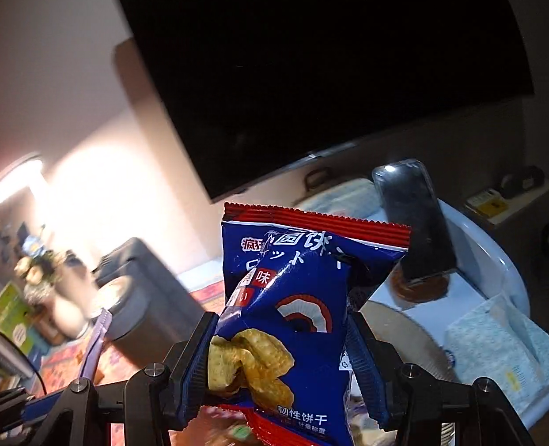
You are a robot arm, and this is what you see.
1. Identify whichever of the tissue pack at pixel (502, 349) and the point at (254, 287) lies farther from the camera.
That's the tissue pack at pixel (502, 349).
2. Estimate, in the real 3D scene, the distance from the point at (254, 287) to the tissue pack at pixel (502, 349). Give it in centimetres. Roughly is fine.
About 24 cm.
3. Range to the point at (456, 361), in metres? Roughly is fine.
Around 0.20 m.
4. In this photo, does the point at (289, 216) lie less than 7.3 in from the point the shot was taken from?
yes
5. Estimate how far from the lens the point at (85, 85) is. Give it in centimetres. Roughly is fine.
It's 44 cm away.
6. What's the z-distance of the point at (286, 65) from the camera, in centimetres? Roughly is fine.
It's roughly 41 cm from the lens.
